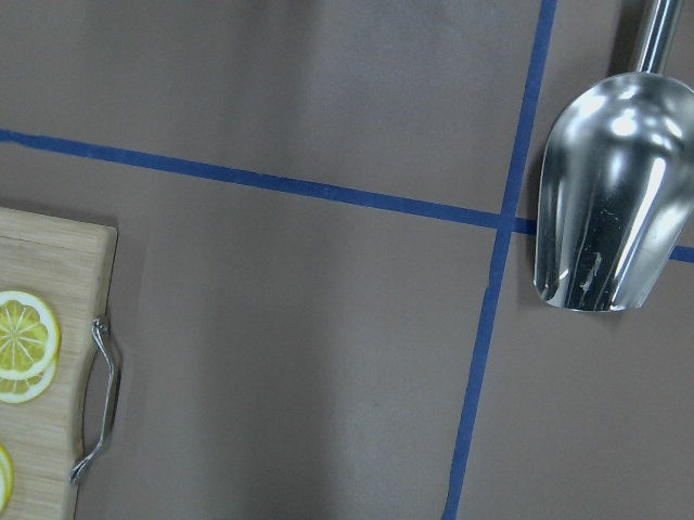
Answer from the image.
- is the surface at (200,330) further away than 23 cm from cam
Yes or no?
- Yes
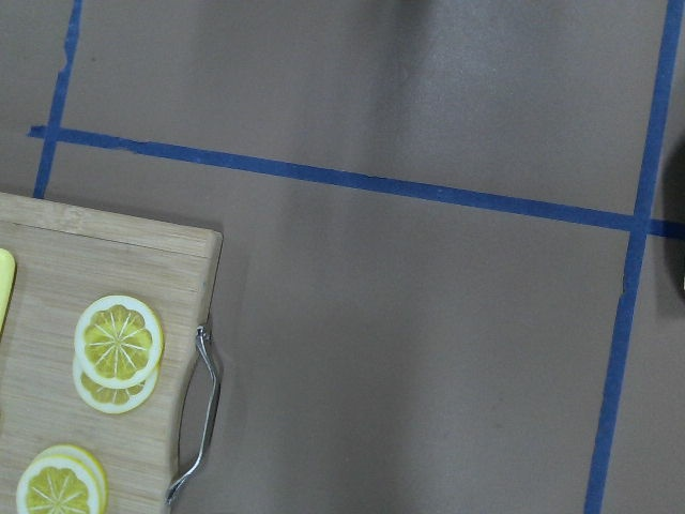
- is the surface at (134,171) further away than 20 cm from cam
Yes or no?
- Yes
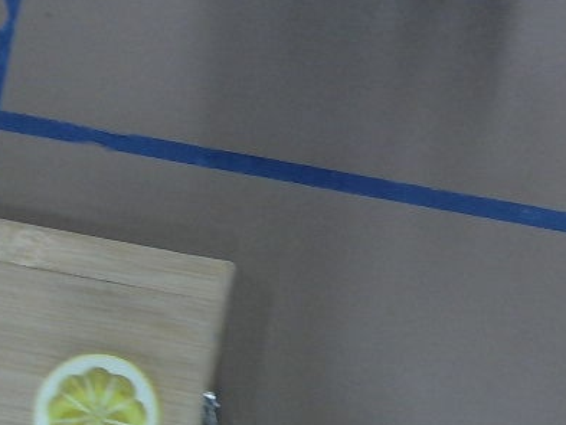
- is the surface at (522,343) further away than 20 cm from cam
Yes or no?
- Yes
